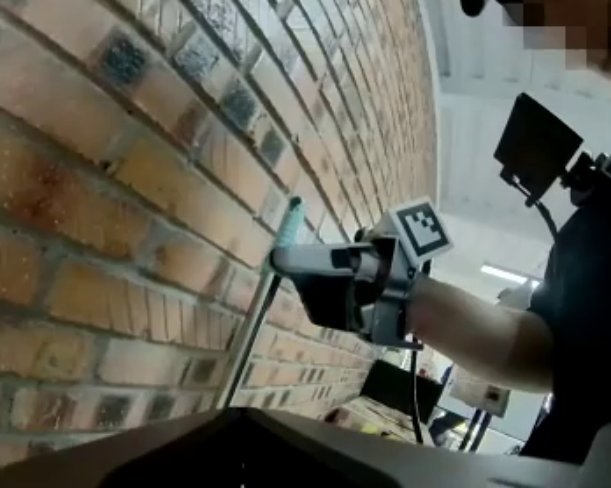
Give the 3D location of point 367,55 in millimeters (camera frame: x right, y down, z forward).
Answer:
(158, -431, 565)

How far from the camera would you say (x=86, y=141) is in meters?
0.151

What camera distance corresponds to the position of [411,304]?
28.5 centimetres

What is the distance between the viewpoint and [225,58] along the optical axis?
248 mm

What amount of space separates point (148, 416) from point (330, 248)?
0.289 metres

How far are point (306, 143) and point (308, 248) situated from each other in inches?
8.50

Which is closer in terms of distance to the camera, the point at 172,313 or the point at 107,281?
the point at 107,281

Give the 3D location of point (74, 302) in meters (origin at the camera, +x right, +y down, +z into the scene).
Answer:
(-0.184, 0.044, 0.158)

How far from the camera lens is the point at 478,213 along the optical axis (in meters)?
2.926

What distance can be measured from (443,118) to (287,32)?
7.433 ft

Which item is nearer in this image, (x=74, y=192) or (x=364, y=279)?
(x=74, y=192)

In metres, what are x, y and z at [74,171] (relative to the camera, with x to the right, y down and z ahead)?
(-0.165, -0.060, 0.147)

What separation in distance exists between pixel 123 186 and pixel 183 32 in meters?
0.160

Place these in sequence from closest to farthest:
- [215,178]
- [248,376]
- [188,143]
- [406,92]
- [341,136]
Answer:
1. [188,143]
2. [215,178]
3. [248,376]
4. [341,136]
5. [406,92]

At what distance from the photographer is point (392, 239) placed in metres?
0.268

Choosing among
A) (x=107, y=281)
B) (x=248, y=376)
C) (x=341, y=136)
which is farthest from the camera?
(x=341, y=136)

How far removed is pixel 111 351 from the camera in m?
0.190

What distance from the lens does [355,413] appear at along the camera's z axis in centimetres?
93.8

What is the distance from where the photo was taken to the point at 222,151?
0.271 metres

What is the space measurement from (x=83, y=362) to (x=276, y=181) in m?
0.315

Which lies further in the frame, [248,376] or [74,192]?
[248,376]

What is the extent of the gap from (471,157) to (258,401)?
274.0 cm

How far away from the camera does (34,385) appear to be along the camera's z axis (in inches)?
4.94
